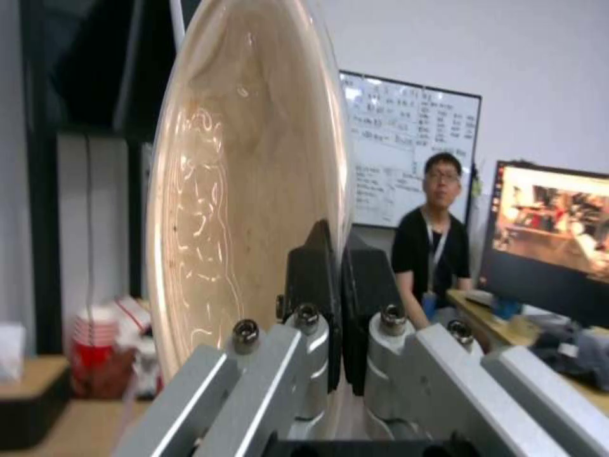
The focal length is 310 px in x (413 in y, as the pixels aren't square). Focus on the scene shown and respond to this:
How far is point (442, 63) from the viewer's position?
262.7 centimetres

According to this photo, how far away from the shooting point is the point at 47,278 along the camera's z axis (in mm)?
703

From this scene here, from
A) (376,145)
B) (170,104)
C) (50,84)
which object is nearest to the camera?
(170,104)

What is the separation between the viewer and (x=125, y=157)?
115.9 centimetres

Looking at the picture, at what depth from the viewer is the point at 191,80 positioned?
0.19 m

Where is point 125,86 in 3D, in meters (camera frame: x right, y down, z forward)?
(-0.476, -0.282, 0.807)

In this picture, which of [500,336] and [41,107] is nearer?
[41,107]

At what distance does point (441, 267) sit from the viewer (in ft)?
5.71

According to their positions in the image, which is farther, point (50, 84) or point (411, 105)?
point (411, 105)

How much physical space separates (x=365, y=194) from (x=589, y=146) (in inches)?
86.15

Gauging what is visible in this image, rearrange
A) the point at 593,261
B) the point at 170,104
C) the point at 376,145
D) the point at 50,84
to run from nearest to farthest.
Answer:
the point at 170,104 → the point at 50,84 → the point at 593,261 → the point at 376,145

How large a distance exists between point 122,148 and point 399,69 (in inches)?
87.53

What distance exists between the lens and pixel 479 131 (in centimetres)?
272.6

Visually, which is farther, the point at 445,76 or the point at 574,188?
the point at 445,76

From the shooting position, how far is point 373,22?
8.289 ft

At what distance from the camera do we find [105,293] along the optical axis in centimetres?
110.9

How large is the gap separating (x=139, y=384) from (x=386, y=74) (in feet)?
7.98

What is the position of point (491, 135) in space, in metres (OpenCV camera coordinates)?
(1.670, -0.625, 2.742)

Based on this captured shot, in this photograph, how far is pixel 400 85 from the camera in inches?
99.25

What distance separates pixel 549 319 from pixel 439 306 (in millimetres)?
508

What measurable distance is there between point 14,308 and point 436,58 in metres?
2.90

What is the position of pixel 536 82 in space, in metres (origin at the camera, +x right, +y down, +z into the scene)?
(2.070, -0.981, 2.732)

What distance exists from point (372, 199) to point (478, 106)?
1.10 meters
